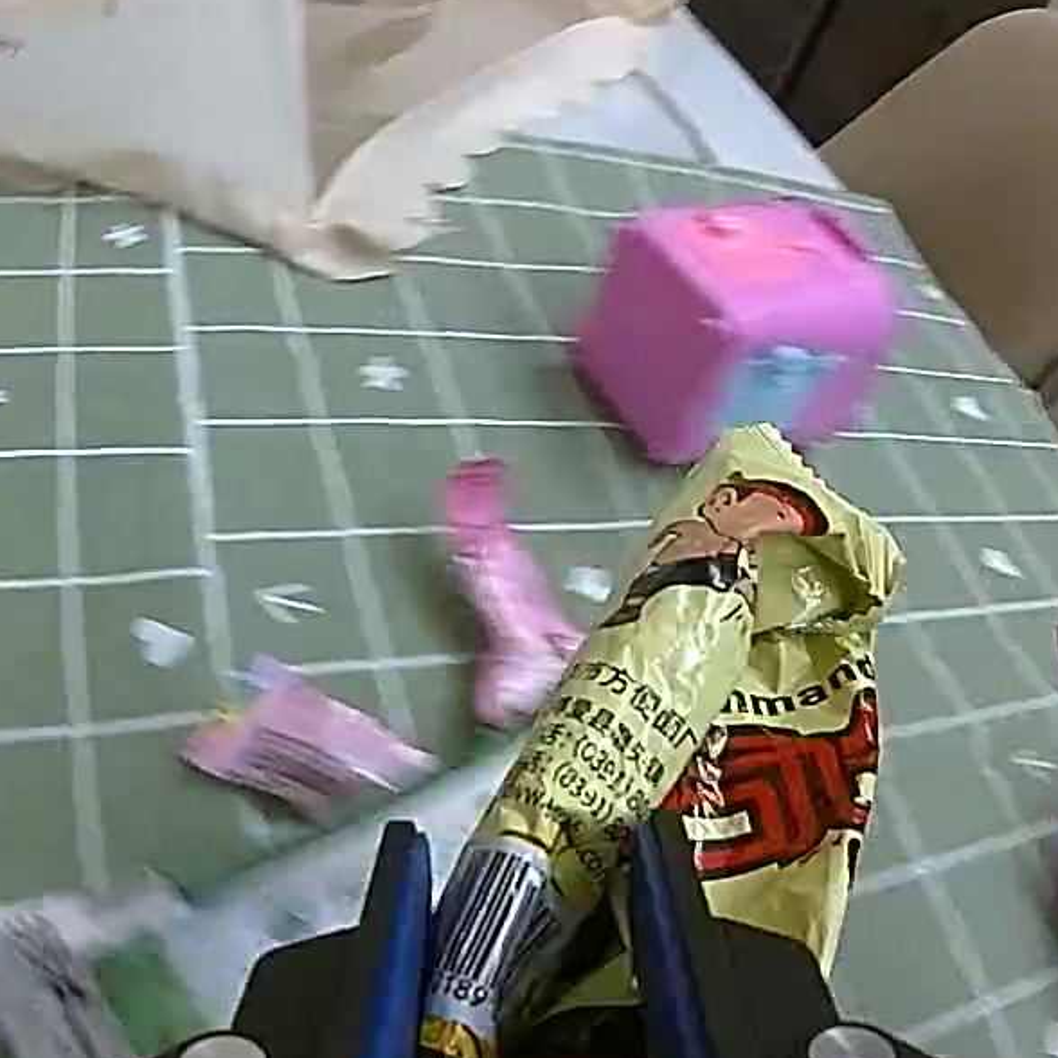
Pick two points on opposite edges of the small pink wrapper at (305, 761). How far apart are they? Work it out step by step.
Real size ≈ 3.0 cm
Edge pixels: (283, 806), (336, 700)
Apparent size = √((336 − 283)² + (806 − 700)²) = 119 px
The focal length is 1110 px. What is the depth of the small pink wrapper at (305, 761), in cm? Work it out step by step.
Distance = focal length × real size ÷ apparent size = 1110 × 3.0 ÷ 119 = 28.0 cm
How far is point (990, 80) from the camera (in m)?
1.03
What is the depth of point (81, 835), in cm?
24.3
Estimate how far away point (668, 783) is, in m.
0.13
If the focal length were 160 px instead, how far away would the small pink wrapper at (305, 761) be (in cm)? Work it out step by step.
Distance = focal length × real size ÷ apparent size = 160 × 3.0 ÷ 119 = 4.0 cm
